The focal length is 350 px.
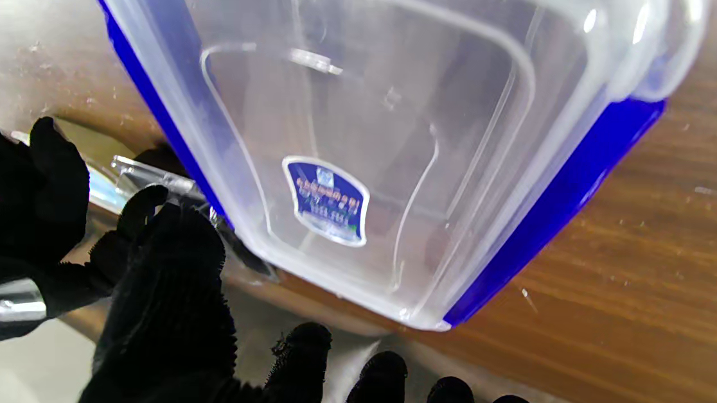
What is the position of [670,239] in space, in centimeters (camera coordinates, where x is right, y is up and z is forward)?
(14.9, -1.8, 16.7)

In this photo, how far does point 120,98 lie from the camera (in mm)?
309

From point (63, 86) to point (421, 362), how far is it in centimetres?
52.8

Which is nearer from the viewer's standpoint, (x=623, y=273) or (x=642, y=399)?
(x=623, y=273)

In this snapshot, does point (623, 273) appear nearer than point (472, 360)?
Yes

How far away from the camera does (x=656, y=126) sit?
0.132 m

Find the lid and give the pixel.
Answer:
(402, 138)

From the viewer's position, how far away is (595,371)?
0.307 metres

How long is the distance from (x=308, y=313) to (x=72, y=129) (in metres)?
0.389

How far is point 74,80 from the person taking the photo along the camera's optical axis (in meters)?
0.324

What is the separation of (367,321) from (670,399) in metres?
0.339

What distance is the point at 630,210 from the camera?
0.165m

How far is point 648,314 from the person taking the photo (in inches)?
8.49

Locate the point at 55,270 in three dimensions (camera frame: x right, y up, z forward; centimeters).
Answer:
(-15.6, -3.5, 17.5)

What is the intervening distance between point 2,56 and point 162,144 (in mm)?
190

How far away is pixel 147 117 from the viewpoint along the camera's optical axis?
1.036 feet

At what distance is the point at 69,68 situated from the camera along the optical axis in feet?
1.019

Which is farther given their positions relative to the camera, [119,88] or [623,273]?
[119,88]
